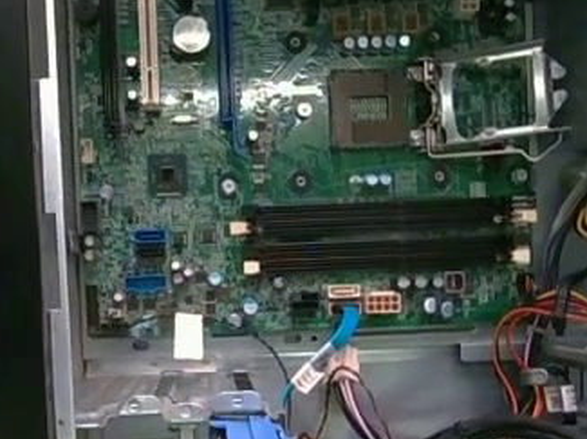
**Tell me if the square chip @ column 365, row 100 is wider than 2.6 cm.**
yes

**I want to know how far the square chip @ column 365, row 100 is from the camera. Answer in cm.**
38.8 cm

